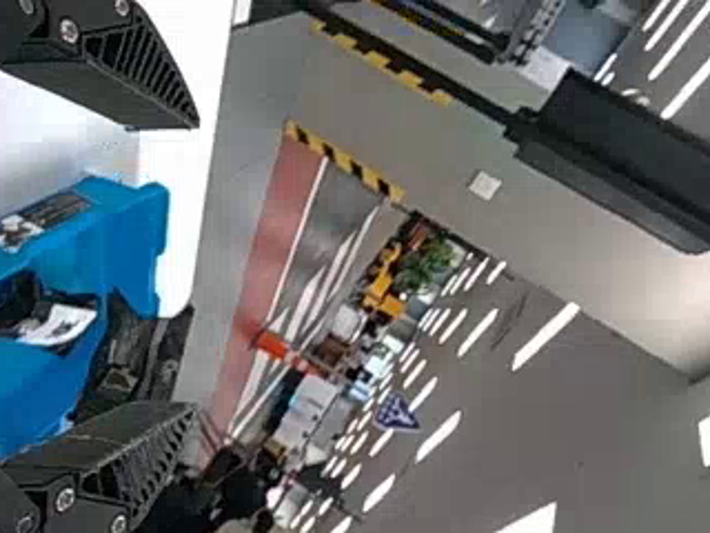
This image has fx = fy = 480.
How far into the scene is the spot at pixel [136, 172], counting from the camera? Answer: 581 millimeters
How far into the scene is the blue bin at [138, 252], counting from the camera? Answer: 583 millimeters
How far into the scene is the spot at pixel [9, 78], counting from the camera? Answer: 381 millimeters
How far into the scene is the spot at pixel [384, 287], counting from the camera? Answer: 10532 millimeters
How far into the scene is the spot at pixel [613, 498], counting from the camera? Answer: 2646 millimeters
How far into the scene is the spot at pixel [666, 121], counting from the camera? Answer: 1435 millimeters
